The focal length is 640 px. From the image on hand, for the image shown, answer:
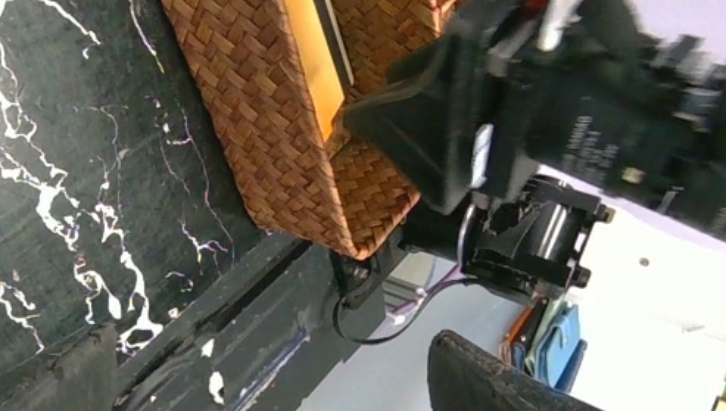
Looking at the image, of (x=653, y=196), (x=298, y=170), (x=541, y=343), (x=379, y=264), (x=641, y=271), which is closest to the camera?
(x=653, y=196)

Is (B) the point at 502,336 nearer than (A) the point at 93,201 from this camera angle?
No

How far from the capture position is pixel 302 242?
1.467ft

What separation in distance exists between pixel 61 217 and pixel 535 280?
0.310m

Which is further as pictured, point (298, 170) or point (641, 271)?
point (641, 271)

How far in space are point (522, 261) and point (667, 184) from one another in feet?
0.693

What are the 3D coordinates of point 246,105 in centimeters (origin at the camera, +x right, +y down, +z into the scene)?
(-5.8, -4.9, 31.4)

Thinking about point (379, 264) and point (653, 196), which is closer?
point (653, 196)

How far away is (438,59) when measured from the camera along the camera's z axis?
25.5 cm

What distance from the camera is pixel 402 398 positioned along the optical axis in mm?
643

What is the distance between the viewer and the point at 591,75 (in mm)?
248

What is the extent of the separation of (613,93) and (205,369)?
10.90 inches

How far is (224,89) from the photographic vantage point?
1.031ft

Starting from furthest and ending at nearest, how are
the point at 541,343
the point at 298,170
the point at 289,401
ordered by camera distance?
the point at 541,343 → the point at 289,401 → the point at 298,170

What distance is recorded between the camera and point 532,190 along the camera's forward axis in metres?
0.460

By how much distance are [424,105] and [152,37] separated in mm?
133

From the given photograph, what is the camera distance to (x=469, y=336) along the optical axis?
0.746 metres

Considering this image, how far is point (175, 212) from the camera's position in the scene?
1.107 feet

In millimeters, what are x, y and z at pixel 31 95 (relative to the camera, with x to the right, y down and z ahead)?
(-139, -47, 256)

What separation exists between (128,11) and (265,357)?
0.821 feet

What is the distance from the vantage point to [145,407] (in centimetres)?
35.1

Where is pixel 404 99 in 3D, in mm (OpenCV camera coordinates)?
(17, -46, 292)

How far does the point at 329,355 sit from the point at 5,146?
314 mm
